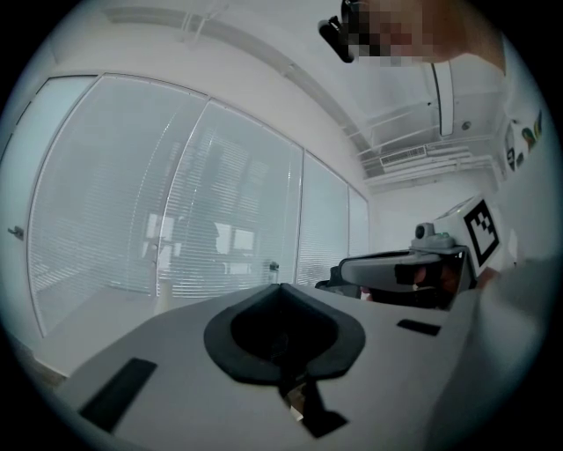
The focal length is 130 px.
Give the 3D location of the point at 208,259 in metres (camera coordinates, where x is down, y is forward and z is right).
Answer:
(0.226, 0.756, -0.454)

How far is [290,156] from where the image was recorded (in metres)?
1.29

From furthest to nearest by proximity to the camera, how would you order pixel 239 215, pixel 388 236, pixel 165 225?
pixel 388 236 > pixel 239 215 > pixel 165 225

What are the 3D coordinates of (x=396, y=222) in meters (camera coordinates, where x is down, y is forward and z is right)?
(-0.022, 2.416, 2.561)

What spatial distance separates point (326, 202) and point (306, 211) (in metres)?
0.44

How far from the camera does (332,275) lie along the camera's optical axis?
1044 mm

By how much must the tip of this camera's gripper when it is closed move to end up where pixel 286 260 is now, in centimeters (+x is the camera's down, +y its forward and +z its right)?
(27.1, 103.1, 3.6)

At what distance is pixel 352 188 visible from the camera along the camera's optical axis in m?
2.21

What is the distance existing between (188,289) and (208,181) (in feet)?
2.26

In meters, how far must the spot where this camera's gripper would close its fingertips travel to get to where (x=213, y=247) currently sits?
0.81

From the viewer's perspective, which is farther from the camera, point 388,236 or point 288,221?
point 388,236

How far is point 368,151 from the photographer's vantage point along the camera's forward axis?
2426mm

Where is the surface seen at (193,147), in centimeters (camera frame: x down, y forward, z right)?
(-51.2, 72.8, -58.9)

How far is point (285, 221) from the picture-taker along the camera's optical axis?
3.844 feet

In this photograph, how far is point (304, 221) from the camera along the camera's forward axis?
1331 mm

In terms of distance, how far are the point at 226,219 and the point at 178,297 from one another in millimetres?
577

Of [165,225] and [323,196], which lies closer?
[165,225]

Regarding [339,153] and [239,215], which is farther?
[339,153]

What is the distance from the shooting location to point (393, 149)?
7.181 ft

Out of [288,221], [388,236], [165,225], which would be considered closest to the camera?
[165,225]

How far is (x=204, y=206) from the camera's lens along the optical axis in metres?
0.77

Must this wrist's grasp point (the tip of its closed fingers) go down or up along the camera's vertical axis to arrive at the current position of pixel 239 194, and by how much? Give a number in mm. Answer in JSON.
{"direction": "up", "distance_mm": 265}

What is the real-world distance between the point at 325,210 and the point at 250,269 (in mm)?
1137

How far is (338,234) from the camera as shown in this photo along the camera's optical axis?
173.5 cm

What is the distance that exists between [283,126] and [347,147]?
1.80 m

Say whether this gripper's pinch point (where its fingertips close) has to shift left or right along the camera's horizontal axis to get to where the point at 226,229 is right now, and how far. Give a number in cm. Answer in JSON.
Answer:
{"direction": "left", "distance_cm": 37.3}

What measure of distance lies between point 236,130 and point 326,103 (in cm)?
192.9
